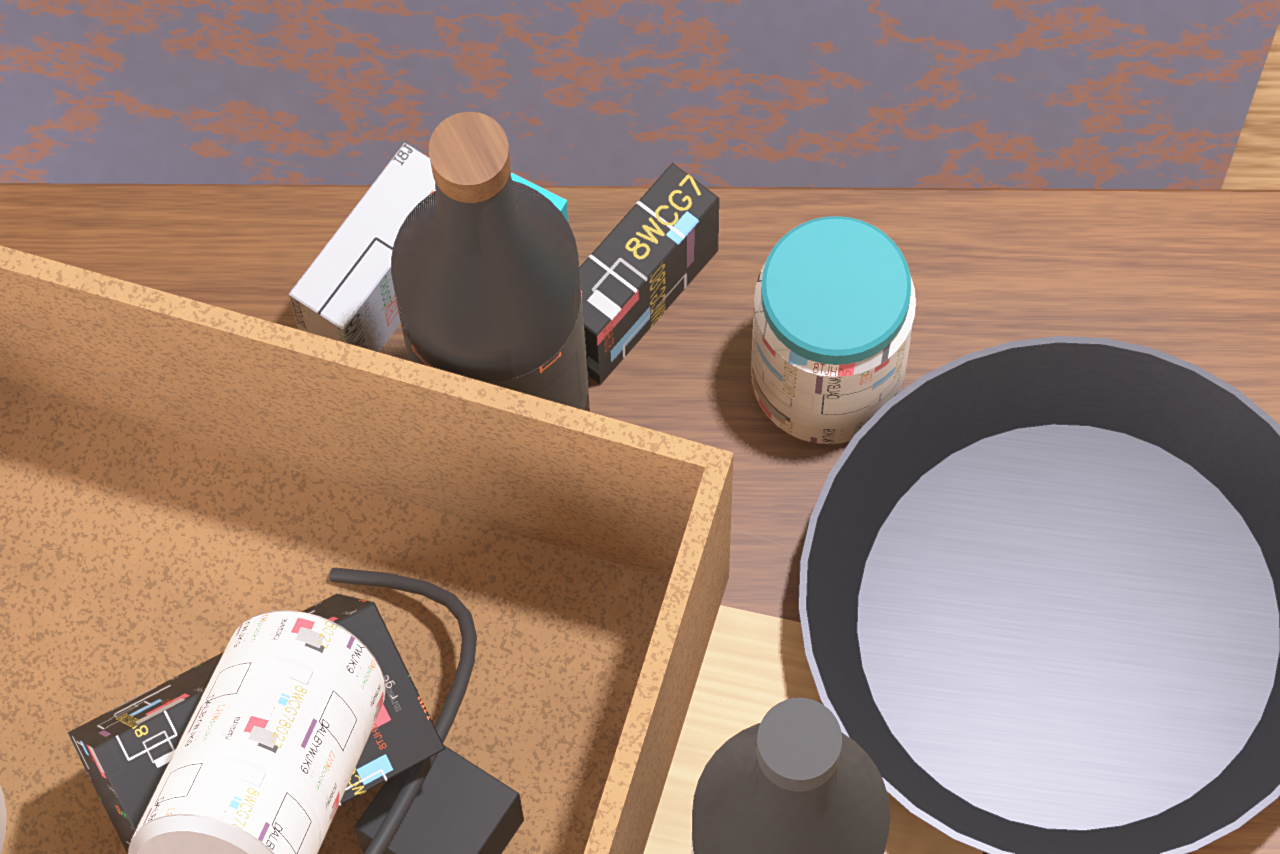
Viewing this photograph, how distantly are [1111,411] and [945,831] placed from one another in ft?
0.712

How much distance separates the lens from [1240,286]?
1.679 m

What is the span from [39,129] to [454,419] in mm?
935

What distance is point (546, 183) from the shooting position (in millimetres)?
2449

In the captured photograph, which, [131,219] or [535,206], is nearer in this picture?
[535,206]

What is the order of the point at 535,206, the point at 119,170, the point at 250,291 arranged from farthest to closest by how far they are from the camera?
the point at 119,170
the point at 250,291
the point at 535,206

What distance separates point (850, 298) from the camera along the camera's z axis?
155.7 centimetres

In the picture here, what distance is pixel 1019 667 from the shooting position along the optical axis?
63.61 inches

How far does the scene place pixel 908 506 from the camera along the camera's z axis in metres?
1.641

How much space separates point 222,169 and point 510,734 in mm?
904

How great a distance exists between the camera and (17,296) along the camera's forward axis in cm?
153.5

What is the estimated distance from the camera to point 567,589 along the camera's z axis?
1631 mm

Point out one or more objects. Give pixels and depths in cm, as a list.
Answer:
- bottle [791, 789]: 131.0 cm
- box [645, 266]: 161.6 cm

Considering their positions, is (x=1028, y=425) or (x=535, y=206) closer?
(x=535, y=206)

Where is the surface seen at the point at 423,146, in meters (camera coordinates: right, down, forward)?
(-0.141, -0.182, 2.393)

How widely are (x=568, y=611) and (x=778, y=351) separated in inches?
6.17

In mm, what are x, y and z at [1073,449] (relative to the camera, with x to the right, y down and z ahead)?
(194, 10, 1649)

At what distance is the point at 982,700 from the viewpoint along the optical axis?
161.1 centimetres
